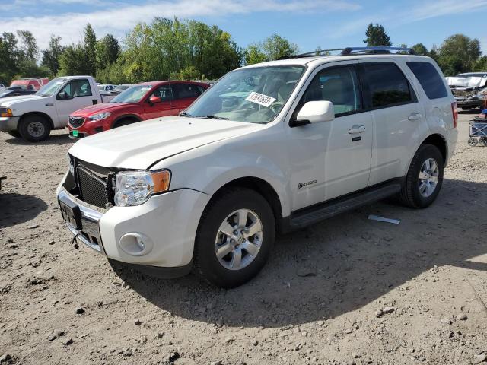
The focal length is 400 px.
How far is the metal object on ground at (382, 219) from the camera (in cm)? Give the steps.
Opposite edges: (368, 216), (400, 222)
Physical size ≈ 38.9 cm
Apparent size = √((400 - 368)² + (222 - 216)²) = 33 px
Depth = focal length × physical size / apparent size = 400 × 38.9 / 33 = 471.5 cm
